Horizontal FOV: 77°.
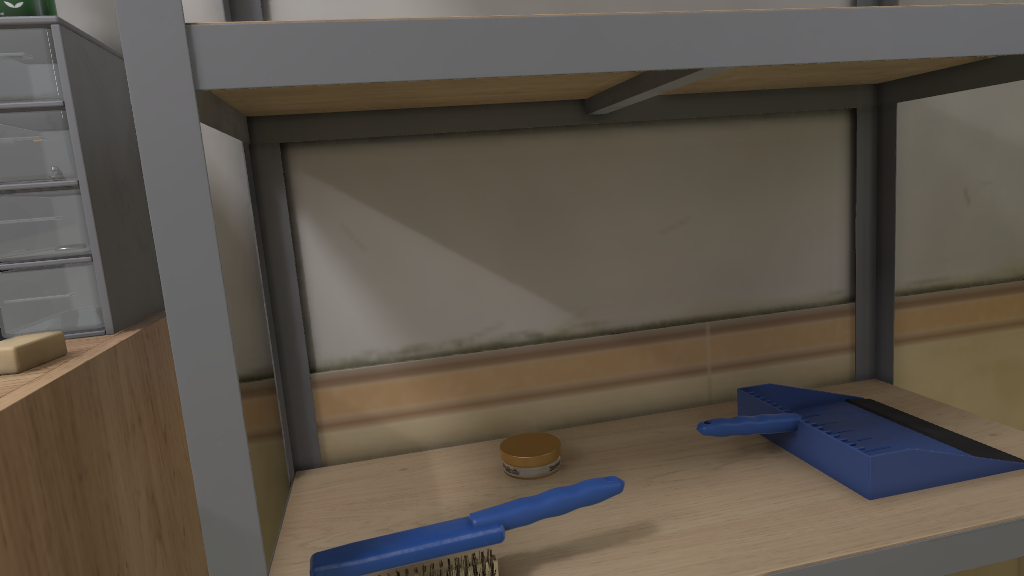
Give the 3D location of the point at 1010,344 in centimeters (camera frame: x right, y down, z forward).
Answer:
(84.4, 9.6, 108.6)

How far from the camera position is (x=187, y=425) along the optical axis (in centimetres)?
43.2

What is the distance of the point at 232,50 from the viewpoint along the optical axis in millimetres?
410

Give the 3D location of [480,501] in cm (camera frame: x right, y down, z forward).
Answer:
(-3.6, 24.1, 72.5)

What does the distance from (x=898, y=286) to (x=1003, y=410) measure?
317 mm

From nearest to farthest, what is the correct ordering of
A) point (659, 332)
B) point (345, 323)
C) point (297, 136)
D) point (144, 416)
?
point (144, 416)
point (297, 136)
point (345, 323)
point (659, 332)

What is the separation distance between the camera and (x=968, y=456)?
681 millimetres

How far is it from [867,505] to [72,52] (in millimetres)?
896

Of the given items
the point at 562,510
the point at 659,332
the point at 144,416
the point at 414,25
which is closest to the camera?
the point at 414,25

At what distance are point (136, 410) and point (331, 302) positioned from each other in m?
0.277

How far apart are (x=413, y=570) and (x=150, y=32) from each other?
1.601 ft

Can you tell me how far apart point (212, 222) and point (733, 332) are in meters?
0.771

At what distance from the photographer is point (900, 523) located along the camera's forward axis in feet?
2.018

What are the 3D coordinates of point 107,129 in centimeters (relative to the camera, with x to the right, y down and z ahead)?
(-42.3, -16.6, 67.0)

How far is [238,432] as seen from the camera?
1.444 feet

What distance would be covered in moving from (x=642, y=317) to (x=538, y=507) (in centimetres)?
43.8

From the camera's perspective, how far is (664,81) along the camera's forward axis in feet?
2.080

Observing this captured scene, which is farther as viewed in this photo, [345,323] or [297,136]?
[345,323]

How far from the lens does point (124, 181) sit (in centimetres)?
70.1

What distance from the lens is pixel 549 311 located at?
908 millimetres

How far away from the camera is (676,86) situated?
2.156ft

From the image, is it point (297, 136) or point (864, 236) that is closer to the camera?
point (297, 136)
